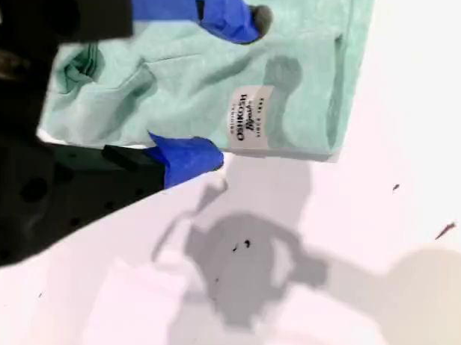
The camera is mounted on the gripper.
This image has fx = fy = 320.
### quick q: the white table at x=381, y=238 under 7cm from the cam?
No

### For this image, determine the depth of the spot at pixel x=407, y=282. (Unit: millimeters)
Roughly 105mm from the viewpoint.

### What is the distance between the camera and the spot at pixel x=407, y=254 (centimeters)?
Depth: 10.5cm.

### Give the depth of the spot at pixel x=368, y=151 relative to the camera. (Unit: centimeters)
Somewhere near 11.2cm.

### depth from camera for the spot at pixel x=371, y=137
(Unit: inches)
The spot at pixel x=371, y=137 sits about 4.4in away.

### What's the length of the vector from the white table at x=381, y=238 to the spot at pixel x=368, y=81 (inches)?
My estimate is 2.4in.

